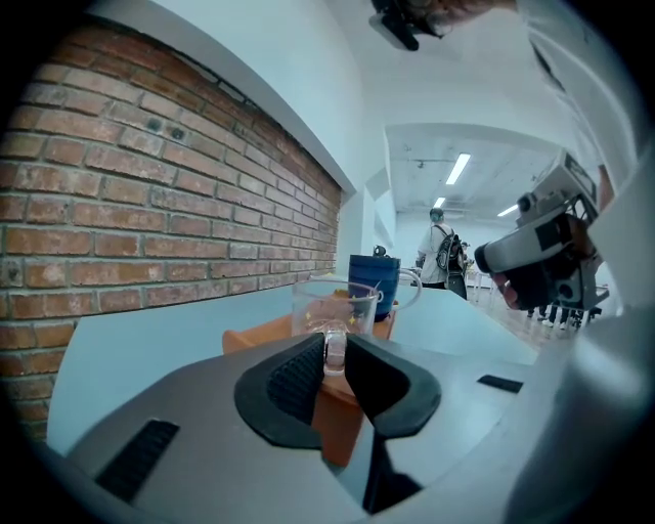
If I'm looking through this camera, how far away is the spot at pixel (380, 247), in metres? Around 2.606 metres.
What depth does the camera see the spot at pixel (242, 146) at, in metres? That's 0.399 metres.
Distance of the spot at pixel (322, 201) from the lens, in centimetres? 91.7 centimetres from the camera.
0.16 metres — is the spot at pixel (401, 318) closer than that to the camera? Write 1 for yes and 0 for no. 0
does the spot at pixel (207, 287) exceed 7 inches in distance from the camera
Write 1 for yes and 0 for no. 1
